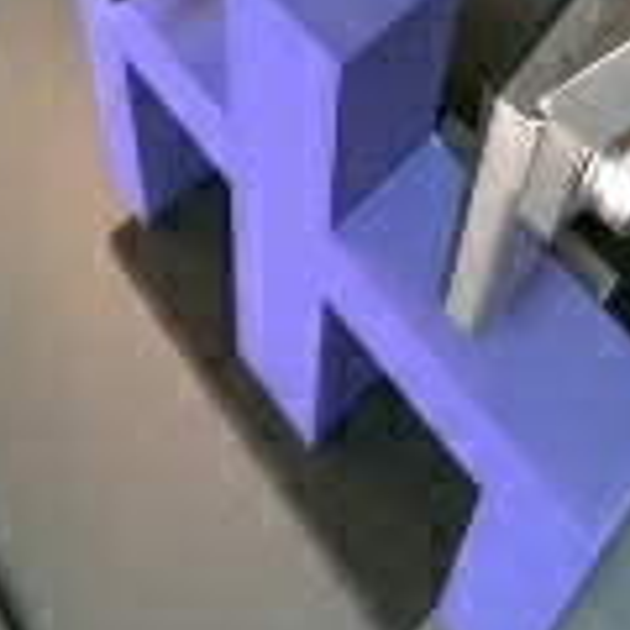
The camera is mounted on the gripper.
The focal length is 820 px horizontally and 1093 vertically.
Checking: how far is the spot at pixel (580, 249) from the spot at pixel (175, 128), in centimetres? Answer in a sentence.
distance from the spot at pixel (580, 249) to the spot at pixel (175, 128) is roughly 11.9 cm
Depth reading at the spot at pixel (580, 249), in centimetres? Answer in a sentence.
The camera is separated from the spot at pixel (580, 249) by 15.9 cm.
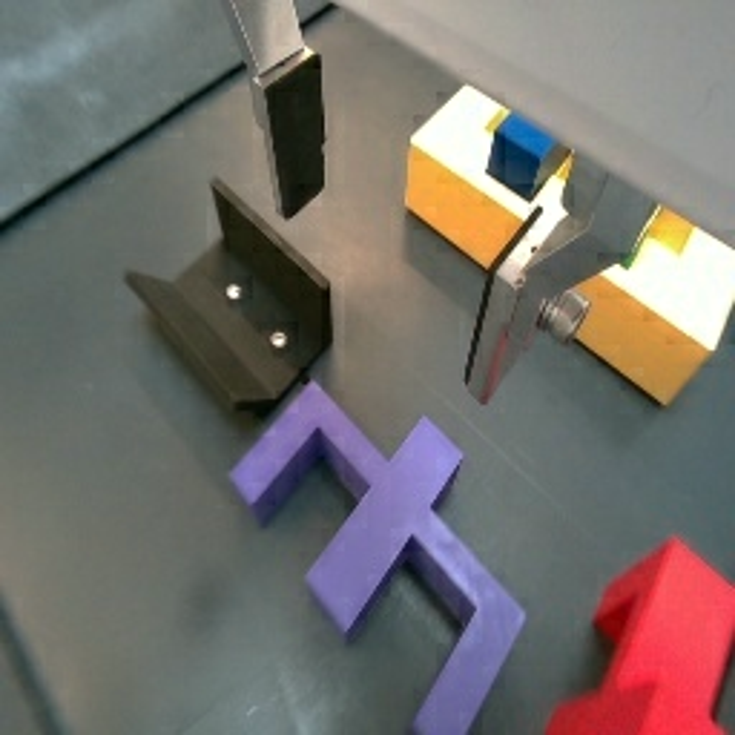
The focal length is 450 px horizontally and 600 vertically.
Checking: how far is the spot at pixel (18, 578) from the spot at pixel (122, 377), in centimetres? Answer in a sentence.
distance from the spot at pixel (18, 578) to the spot at pixel (122, 377) is roughly 10.9 cm
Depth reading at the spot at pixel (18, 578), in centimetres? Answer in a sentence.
The camera is separated from the spot at pixel (18, 578) by 25.9 cm.
